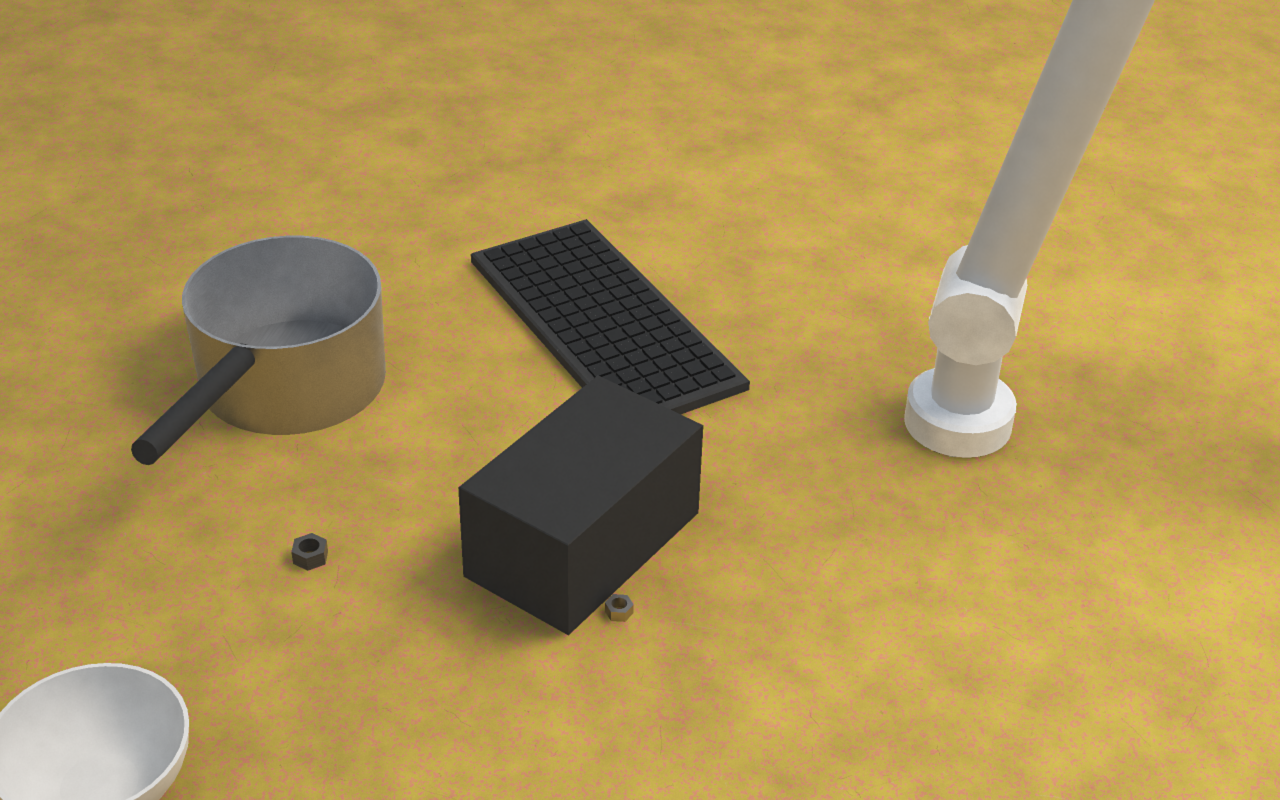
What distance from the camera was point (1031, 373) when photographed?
1.61 metres

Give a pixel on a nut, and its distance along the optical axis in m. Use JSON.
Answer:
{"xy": [307, 546], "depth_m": 1.404}

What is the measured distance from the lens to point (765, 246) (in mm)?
1763

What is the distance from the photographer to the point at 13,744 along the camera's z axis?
121.0cm

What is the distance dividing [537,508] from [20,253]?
27.96 inches

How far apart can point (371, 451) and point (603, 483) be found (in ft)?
0.87

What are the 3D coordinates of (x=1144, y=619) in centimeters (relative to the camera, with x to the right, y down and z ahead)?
(39.2, 17.1, 136.8)

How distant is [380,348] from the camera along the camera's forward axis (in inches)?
61.00

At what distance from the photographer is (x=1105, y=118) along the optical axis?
6.494 ft

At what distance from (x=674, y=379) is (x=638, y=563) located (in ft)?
0.75

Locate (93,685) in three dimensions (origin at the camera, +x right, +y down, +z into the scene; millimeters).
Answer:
(-386, 202, 1244)

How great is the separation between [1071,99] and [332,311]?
70.2 centimetres

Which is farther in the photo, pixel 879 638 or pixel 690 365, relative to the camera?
pixel 690 365

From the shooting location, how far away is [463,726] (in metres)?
1.27

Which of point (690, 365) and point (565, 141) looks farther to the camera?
point (565, 141)

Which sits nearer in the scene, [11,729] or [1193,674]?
[11,729]

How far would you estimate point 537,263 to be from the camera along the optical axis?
170.5 cm

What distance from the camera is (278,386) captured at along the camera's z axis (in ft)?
4.87
